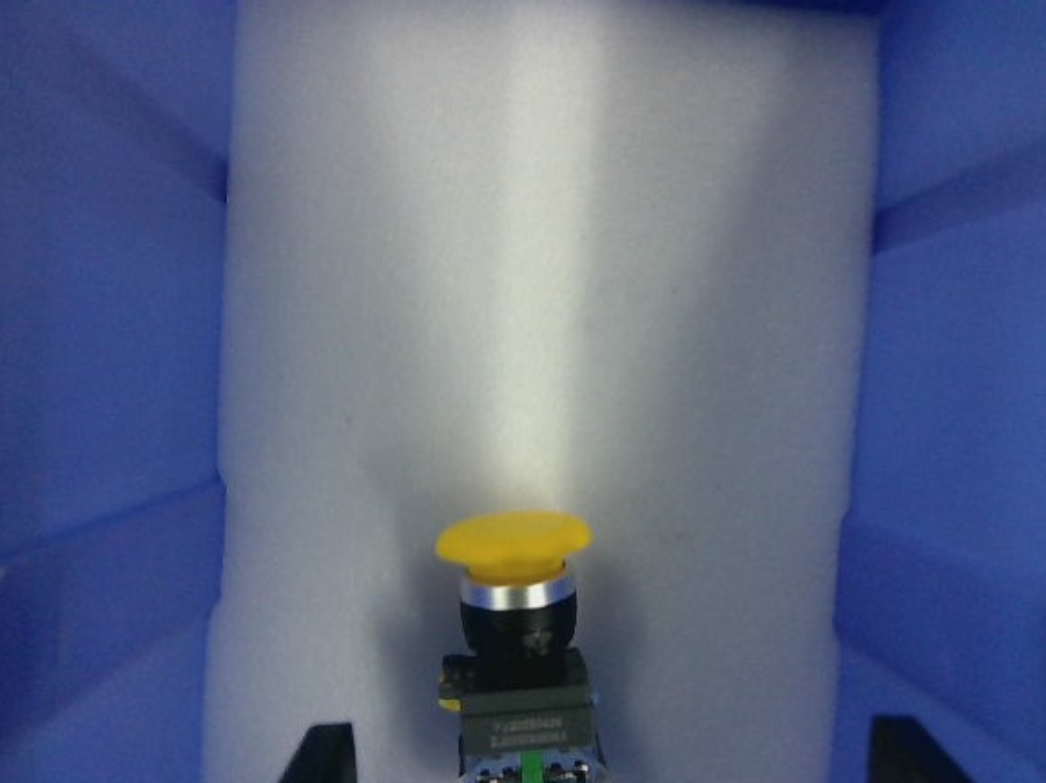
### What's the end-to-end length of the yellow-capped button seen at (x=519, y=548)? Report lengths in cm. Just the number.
3.8

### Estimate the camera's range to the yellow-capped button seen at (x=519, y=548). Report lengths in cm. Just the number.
20.7

